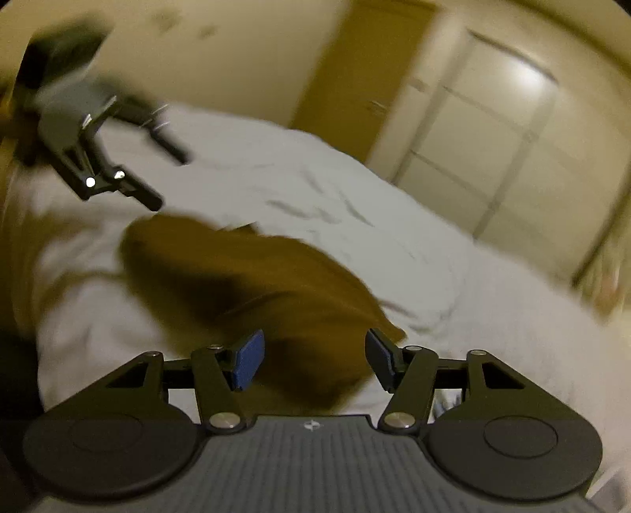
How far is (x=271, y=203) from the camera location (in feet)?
2.04

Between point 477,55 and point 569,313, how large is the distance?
2.25m

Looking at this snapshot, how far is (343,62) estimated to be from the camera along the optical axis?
2294 mm

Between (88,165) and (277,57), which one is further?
(277,57)

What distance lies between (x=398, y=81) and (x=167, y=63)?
1.87m

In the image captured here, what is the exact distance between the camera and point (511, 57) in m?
1.50

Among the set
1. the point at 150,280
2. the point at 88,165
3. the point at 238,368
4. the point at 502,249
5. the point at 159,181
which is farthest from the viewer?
the point at 502,249

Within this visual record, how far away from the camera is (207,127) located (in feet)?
2.89

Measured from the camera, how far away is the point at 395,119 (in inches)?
88.65

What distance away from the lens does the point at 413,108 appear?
2.13 meters

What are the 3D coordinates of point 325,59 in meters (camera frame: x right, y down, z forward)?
(0.084, -2.111, 2.380)

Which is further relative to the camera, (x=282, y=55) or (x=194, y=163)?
(x=282, y=55)

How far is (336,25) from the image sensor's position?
7.191 ft

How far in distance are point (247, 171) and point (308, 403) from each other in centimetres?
62.3

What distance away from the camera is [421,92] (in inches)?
80.58

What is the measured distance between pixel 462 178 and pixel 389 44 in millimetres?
1397

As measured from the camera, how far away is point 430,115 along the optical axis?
6.843 ft

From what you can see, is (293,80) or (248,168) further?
(293,80)

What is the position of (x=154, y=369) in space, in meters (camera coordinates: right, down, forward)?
(-0.049, 0.029, 0.075)

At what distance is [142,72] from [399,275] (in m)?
1.99

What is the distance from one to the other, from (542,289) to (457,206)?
5.531 ft

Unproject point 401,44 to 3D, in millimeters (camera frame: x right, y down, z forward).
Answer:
(751, -2020, 1965)

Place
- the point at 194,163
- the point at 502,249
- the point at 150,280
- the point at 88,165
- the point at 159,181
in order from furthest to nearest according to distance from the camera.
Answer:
1. the point at 502,249
2. the point at 194,163
3. the point at 159,181
4. the point at 150,280
5. the point at 88,165
